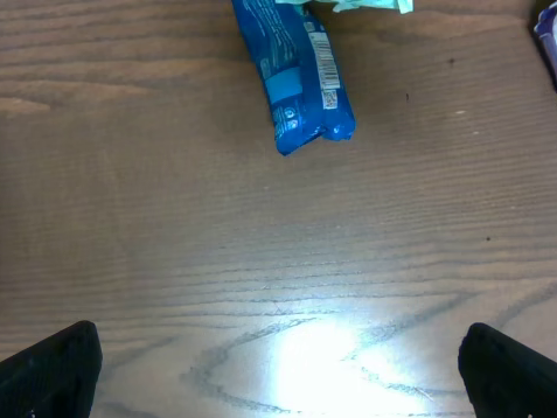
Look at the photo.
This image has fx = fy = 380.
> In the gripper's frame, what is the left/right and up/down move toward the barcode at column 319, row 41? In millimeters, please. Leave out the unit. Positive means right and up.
[+26, +63]
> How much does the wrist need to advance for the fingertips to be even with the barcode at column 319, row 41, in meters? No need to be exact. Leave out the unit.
0.18
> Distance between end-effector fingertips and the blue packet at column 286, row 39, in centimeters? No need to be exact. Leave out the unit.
20
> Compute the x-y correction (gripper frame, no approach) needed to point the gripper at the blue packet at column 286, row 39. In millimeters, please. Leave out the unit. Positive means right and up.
[+6, +65]
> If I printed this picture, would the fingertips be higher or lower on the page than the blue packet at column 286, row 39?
lower
